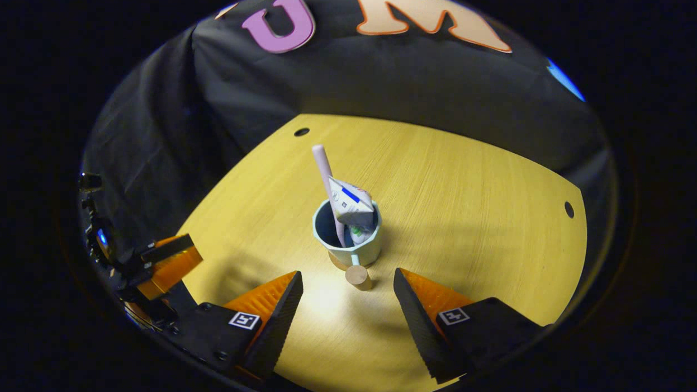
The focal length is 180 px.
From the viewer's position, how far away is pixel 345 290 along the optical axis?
0.214m

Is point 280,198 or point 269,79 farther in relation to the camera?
point 269,79

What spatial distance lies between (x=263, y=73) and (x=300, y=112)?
0.738 ft

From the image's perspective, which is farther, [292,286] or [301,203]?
[301,203]

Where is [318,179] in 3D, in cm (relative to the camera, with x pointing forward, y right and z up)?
(36.5, -6.2, 3.9)

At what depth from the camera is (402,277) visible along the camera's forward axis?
122 millimetres

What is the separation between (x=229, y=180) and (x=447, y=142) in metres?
0.597

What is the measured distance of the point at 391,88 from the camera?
377 mm

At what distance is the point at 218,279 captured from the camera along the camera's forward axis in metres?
0.253

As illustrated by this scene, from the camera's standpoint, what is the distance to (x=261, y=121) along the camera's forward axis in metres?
0.615

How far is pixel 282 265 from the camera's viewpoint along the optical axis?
25.6 cm

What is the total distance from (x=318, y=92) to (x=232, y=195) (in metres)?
0.422

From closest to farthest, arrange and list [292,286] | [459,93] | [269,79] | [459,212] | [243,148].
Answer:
[292,286]
[459,212]
[459,93]
[269,79]
[243,148]

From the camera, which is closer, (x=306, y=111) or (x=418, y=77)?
(x=418, y=77)

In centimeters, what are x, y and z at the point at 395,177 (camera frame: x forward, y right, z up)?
(32.6, 8.7, 3.9)

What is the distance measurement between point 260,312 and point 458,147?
0.461m

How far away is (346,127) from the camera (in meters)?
0.484

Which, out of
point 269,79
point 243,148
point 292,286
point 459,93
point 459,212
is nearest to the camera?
point 292,286

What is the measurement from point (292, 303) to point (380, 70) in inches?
20.18

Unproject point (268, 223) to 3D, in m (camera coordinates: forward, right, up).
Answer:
(0.318, -0.153, -0.059)

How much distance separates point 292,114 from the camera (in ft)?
1.880

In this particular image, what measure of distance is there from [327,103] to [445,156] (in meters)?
0.396

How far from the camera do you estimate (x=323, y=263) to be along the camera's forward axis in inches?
9.75
